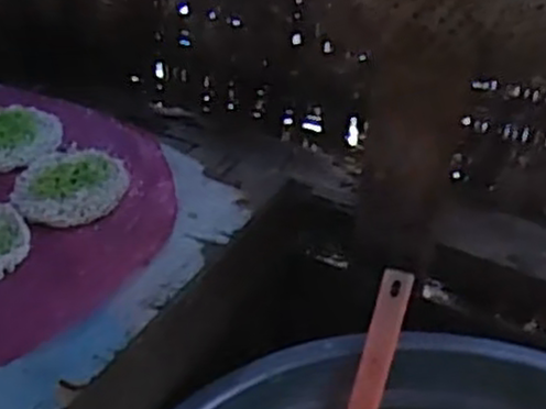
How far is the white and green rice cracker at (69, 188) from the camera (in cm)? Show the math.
Opposite edges: (9, 197), (130, 179)
Real size ≈ 8.1 cm
Apparent size = sqrt((130 - 9)^2 + (197 - 179)^2) = 122 px
Focal length ≈ 820 px
Distance from the camera = focal length * real size / apparent size = 820 * 8.1 / 122 = 54.4 cm
